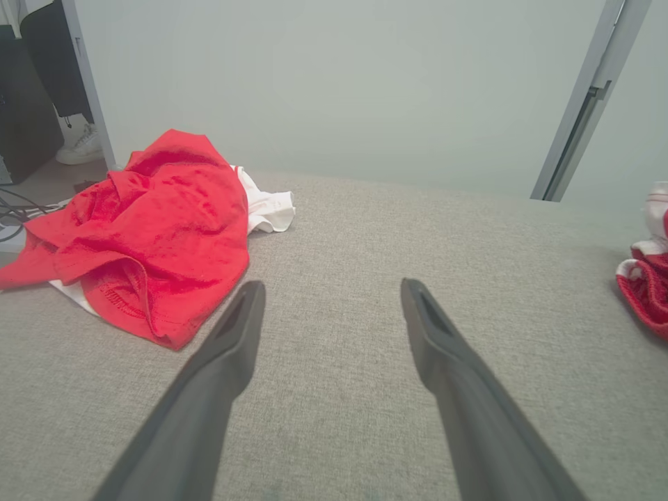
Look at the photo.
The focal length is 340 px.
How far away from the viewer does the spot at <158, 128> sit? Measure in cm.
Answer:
around 75.2 cm
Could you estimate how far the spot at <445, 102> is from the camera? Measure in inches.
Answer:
around 26.0 in
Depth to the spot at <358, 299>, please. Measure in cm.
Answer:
around 25.4 cm
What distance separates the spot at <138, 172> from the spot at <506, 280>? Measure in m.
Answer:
around 0.346 m
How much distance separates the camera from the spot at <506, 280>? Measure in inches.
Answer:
around 10.9 in
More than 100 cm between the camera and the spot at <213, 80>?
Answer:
no
